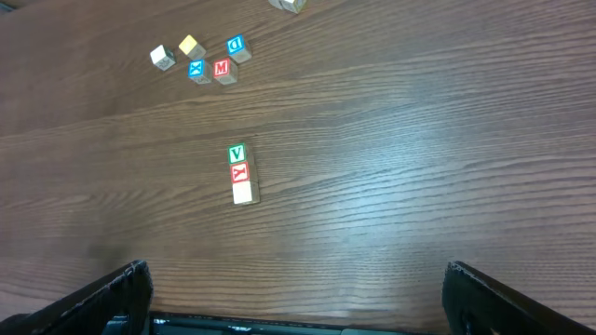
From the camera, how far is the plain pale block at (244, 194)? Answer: About 453mm.
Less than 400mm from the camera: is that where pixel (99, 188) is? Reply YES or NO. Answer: NO
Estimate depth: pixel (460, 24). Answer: Approximately 420mm.
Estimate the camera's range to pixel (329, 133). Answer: Looks like 456mm.
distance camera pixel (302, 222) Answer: Looks like 444mm.
